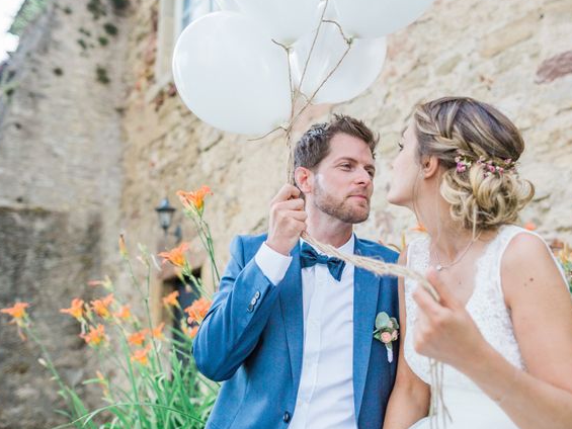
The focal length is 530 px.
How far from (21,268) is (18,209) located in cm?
65

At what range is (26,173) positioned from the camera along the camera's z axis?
586cm

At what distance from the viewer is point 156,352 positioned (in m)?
2.52

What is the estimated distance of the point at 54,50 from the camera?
249 inches

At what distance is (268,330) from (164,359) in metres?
3.33

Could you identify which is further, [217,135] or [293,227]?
[217,135]

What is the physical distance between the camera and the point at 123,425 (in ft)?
8.46

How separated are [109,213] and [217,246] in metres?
2.20

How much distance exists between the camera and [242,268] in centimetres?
183

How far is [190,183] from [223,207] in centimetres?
67

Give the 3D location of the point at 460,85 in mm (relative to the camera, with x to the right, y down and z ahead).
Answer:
(987, -731, 2996)

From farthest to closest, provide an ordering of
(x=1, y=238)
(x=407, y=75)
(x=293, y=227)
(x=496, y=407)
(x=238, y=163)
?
(x=1, y=238) → (x=238, y=163) → (x=407, y=75) → (x=293, y=227) → (x=496, y=407)

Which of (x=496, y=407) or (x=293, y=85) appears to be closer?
(x=496, y=407)

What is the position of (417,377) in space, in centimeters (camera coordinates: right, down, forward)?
(39, 49, 159)

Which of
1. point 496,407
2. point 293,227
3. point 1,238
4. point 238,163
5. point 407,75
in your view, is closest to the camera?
point 496,407

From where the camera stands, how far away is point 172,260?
222 centimetres

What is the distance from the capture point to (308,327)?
170 centimetres

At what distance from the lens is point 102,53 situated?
21.9 ft

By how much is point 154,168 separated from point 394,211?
344cm

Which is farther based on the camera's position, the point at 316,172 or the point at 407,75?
the point at 407,75

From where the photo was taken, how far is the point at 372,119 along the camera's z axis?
3505mm

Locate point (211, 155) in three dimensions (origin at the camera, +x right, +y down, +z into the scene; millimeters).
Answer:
(-703, -556, 5005)

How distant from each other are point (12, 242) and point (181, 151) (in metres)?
2.00
